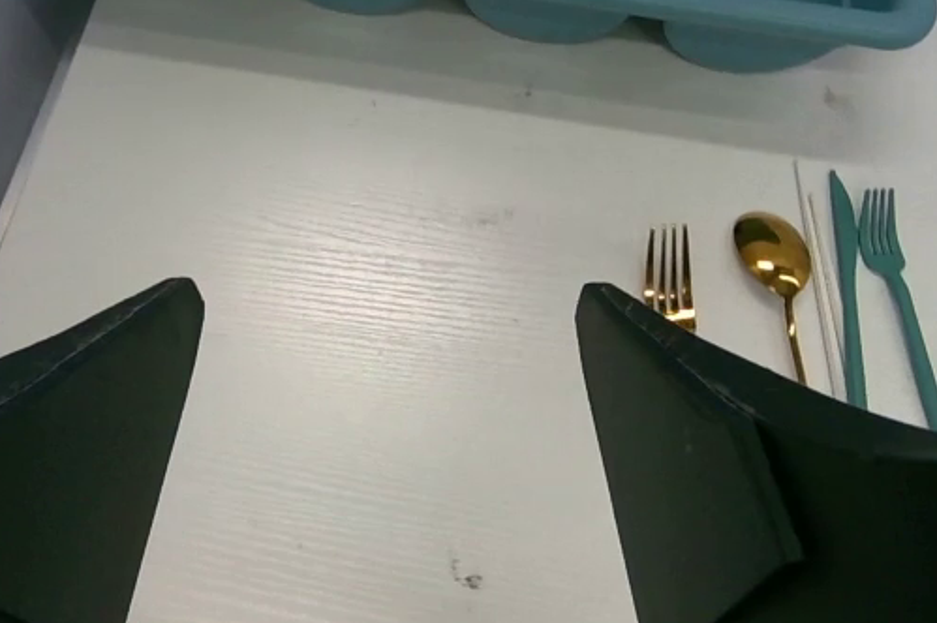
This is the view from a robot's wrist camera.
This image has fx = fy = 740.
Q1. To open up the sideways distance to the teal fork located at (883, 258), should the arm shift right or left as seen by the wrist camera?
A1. left

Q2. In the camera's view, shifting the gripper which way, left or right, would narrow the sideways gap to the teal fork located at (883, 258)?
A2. right

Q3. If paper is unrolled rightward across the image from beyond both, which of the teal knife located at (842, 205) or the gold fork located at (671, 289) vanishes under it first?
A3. the gold fork

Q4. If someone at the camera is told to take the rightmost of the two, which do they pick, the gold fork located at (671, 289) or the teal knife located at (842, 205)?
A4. the teal knife

